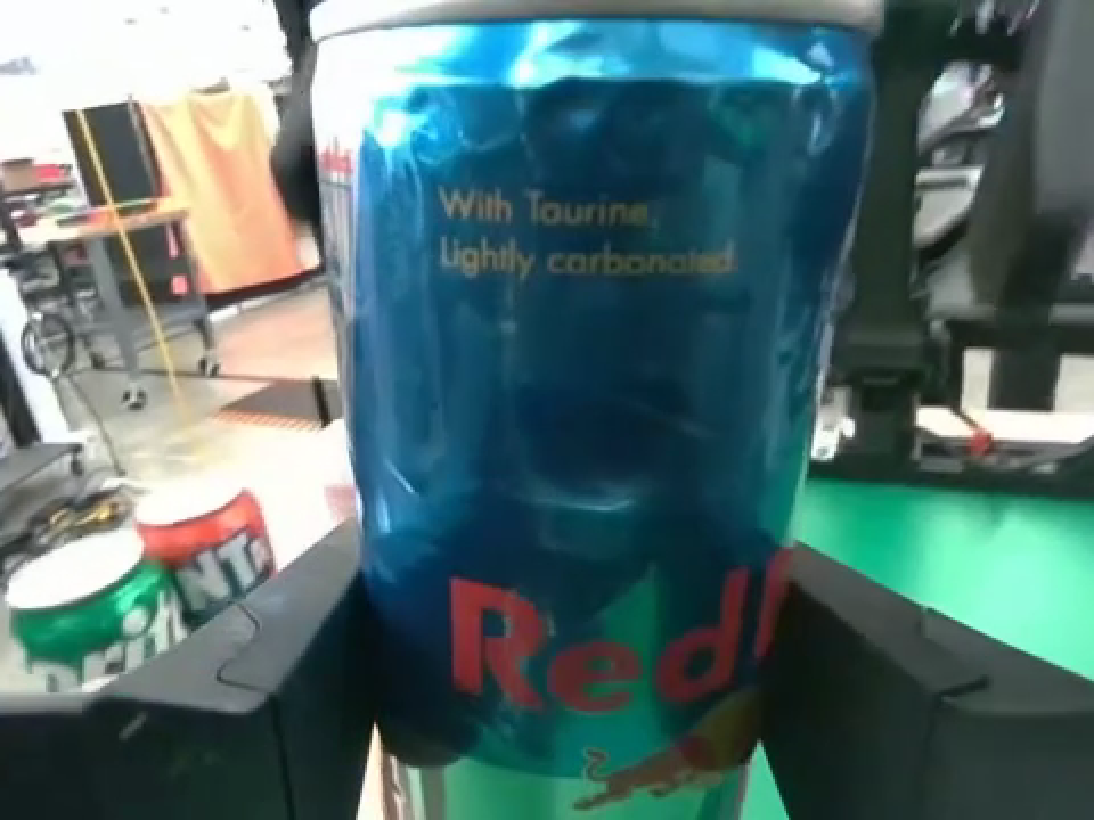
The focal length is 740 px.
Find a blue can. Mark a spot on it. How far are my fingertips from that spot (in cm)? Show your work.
Where the fingertips would meet: pixel (558, 545), depth ≈ 11.0 cm
Blue can: pixel (591, 158), depth ≈ 5.2 cm
Forward = object depth - fingertip depth = 5.2 - 11.0 = -5.8 cm
Right of the fingertips ≈ -0.3 cm
Down from the fingertips ≈ -3.7 cm
Total distance = √(forward² + right² + down²) = √((-5.8)² + (-0.3)² + (-3.7)²) = 6.9 cm
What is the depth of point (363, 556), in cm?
8.3
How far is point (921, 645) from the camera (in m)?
0.066
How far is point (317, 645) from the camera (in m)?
0.068
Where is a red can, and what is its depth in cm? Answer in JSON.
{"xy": [197, 520], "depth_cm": 36.5}
